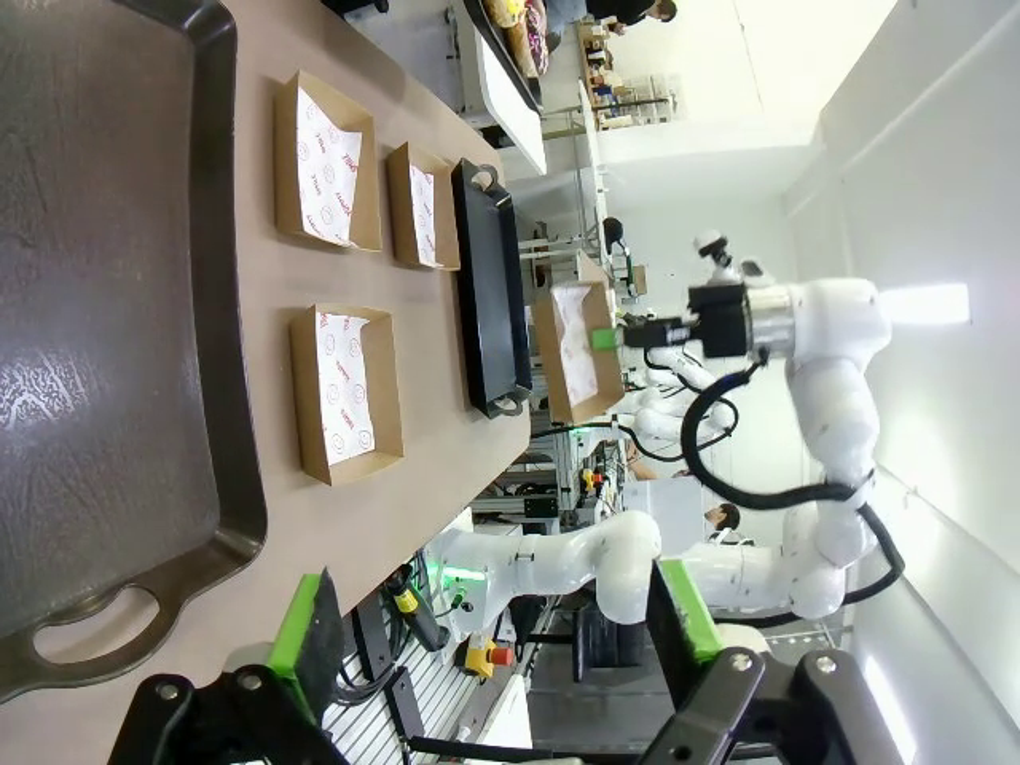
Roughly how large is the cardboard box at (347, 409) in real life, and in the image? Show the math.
Real size ≈ 15.6 cm
Endpoints: (339, 304), (354, 481)
Apparent size = √((354 − 339)² + (481 − 304)²) = 178 px
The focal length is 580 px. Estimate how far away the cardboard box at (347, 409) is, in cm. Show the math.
Depth = focal length × real size ÷ apparent size = 580 × 15.6 ÷ 178 = 50.8 cm
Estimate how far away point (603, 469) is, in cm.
297.4
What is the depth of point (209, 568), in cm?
30.7
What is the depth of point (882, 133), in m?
2.749
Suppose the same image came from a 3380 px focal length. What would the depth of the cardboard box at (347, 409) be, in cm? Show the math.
Depth = focal length × real size ÷ apparent size = 3380 × 15.6 ÷ 178 = 296.2 cm
